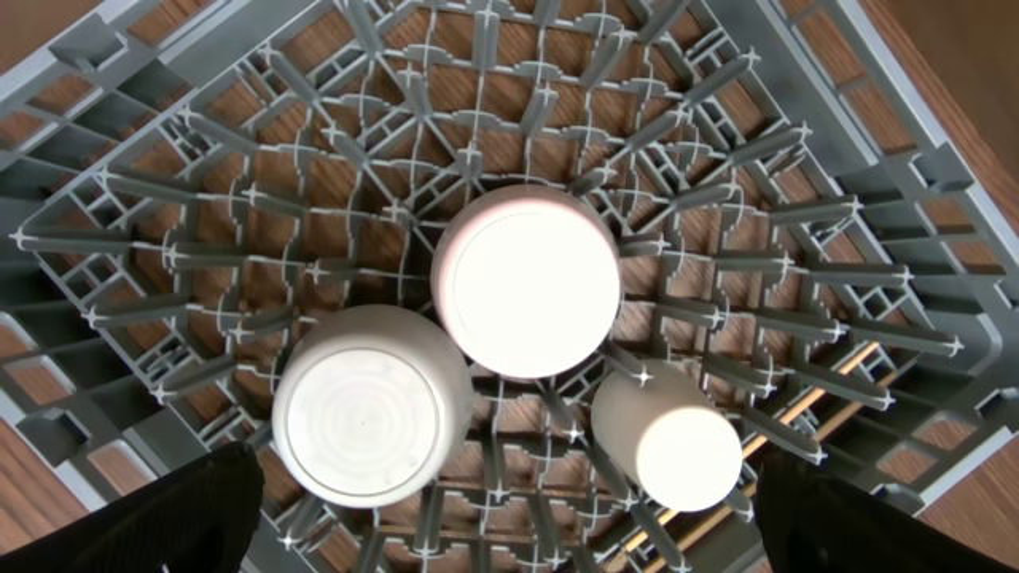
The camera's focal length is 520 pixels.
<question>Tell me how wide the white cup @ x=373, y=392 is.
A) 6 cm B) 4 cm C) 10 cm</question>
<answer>C</answer>
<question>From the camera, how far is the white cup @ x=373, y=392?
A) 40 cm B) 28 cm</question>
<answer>B</answer>
